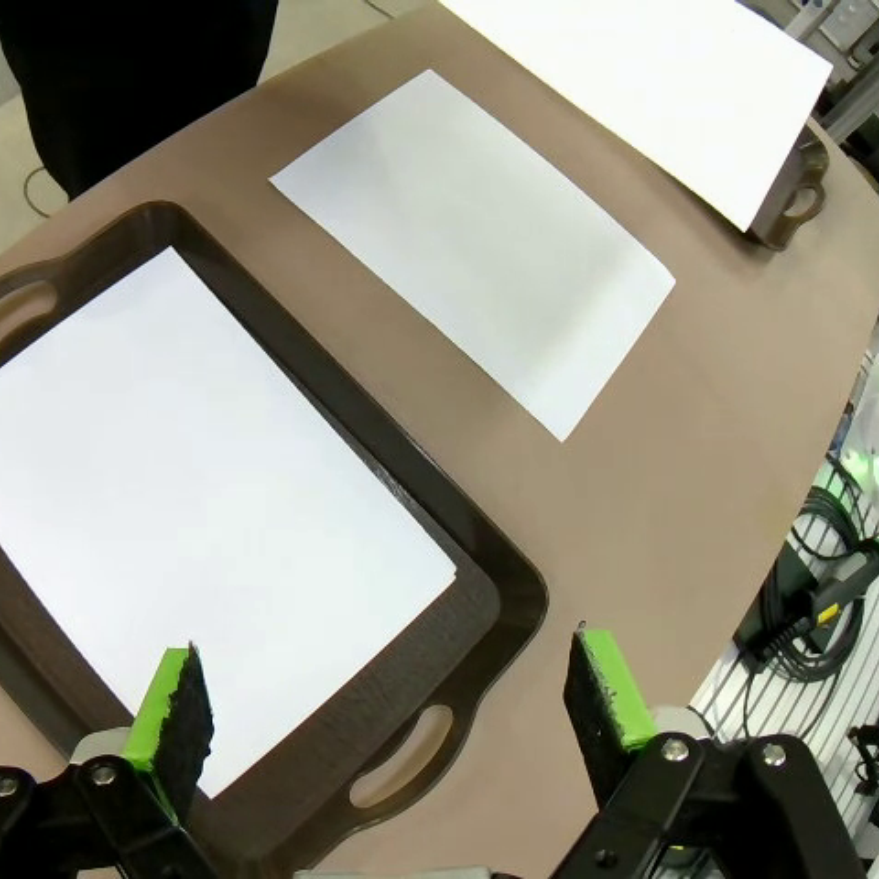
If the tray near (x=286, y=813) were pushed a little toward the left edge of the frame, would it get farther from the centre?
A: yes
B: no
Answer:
A: yes
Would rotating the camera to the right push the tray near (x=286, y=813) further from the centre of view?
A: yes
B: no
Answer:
A: yes
